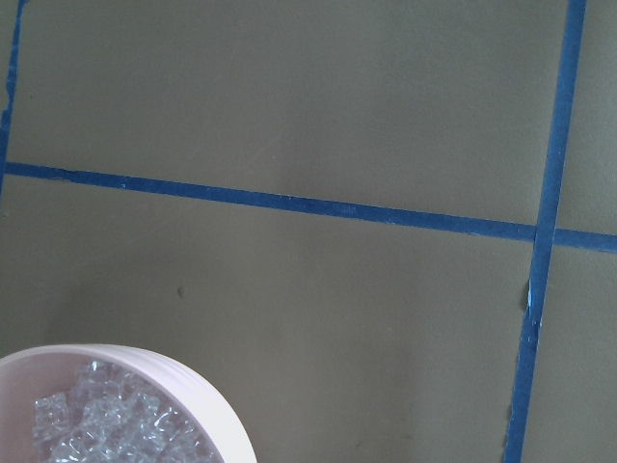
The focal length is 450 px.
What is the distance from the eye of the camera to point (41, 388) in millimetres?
286

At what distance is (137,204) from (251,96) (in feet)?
0.379

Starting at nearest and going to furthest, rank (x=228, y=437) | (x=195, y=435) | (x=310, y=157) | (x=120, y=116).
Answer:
(x=228, y=437) < (x=195, y=435) < (x=310, y=157) < (x=120, y=116)

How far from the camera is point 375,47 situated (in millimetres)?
296

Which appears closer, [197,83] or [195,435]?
[195,435]

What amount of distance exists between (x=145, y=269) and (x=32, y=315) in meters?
0.104

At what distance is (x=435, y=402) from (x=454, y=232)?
10.9 centimetres

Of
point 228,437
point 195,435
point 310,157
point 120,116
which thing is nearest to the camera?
point 228,437

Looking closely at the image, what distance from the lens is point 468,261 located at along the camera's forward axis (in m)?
0.281

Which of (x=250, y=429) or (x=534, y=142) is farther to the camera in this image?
(x=250, y=429)

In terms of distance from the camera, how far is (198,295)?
0.318 metres

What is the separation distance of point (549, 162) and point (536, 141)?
0.015m

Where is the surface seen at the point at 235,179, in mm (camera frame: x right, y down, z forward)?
(-52, -35, 314)

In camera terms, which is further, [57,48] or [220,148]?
[57,48]

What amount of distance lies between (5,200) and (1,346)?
11.6 centimetres

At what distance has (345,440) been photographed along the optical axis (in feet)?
0.967

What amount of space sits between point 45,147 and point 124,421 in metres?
0.216

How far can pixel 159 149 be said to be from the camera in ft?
1.072

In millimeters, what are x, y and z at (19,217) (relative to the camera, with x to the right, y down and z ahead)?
(-229, -10, 351)

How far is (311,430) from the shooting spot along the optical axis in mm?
299

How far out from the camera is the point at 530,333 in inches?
10.76

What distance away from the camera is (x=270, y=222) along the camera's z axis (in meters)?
0.308

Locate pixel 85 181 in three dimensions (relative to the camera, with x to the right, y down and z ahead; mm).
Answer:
(-171, -37, 339)
